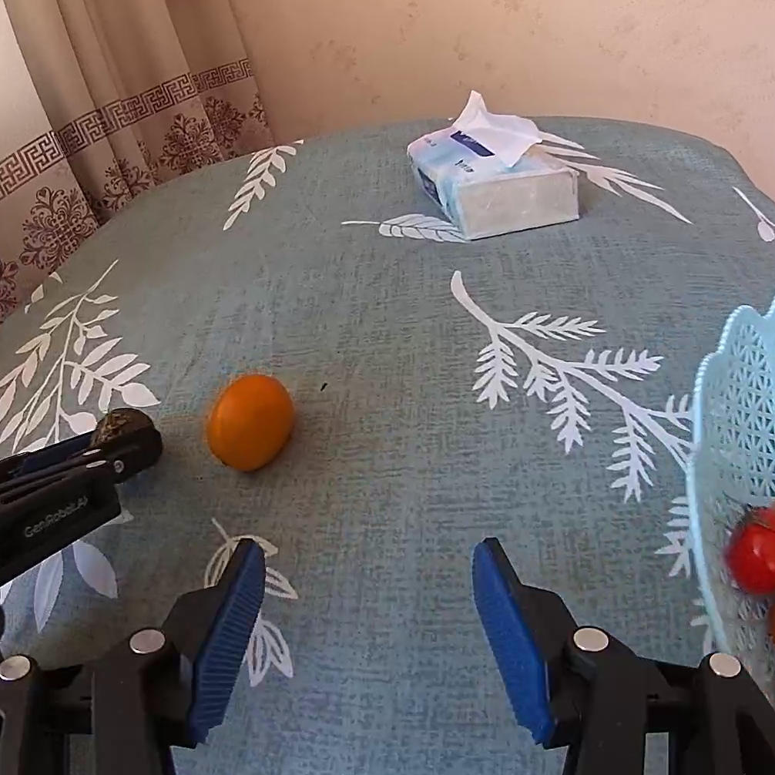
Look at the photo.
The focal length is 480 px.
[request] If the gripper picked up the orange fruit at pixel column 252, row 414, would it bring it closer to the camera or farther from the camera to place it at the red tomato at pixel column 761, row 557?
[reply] Closer.
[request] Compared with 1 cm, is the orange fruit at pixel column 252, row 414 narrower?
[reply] No.
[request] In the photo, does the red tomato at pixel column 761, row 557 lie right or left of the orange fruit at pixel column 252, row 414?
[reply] Right.
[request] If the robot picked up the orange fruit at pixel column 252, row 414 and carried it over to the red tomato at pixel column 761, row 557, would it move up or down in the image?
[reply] Down.
